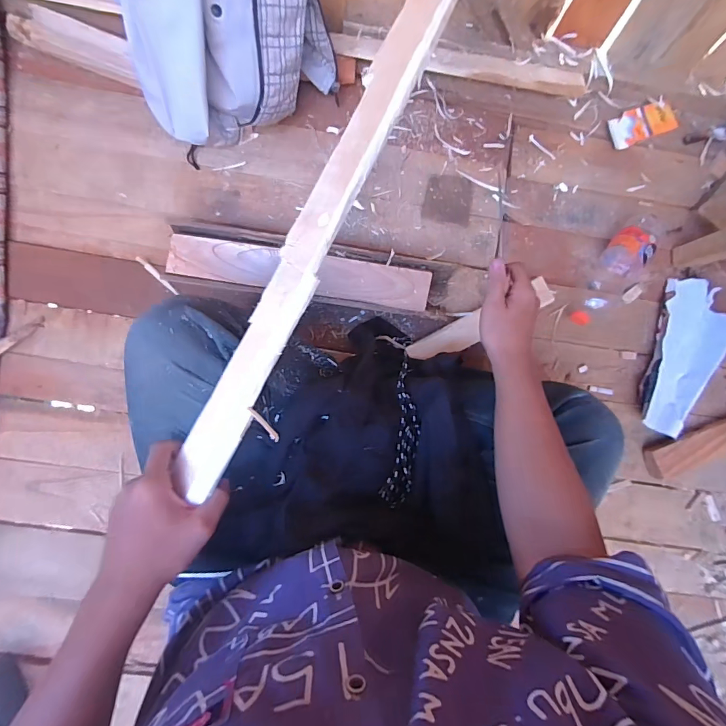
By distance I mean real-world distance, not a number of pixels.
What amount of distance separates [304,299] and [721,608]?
84.8 centimetres

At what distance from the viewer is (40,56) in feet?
2.131

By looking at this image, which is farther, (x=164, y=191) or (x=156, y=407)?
(x=164, y=191)

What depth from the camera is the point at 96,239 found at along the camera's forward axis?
643 millimetres

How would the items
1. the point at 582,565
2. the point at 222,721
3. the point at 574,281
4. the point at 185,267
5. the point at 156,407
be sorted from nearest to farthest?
1. the point at 222,721
2. the point at 582,565
3. the point at 156,407
4. the point at 185,267
5. the point at 574,281

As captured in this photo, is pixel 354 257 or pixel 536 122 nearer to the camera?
pixel 354 257

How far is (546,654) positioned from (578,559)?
0.108 m

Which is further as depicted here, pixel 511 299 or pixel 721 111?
pixel 721 111

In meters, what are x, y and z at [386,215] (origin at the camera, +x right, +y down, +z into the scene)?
(0.040, -0.243, 0.684)

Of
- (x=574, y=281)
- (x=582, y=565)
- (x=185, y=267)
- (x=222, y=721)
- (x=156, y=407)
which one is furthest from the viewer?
(x=574, y=281)

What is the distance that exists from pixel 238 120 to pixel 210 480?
1.823 ft

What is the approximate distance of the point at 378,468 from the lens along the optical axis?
1.532ft

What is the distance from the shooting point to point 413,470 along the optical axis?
1.605 ft

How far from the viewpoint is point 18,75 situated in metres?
0.641

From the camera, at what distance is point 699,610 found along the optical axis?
67.3cm

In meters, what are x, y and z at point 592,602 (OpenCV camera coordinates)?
(0.179, 0.187, 0.323)

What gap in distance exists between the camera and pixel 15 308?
0.621 m

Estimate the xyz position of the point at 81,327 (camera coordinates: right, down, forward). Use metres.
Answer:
(-0.425, -0.053, 0.626)

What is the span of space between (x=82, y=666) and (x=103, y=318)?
473mm

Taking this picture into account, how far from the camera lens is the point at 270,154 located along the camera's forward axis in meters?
0.675

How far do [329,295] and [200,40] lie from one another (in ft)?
1.152

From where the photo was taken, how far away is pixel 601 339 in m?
0.697

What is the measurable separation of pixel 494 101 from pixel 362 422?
612mm
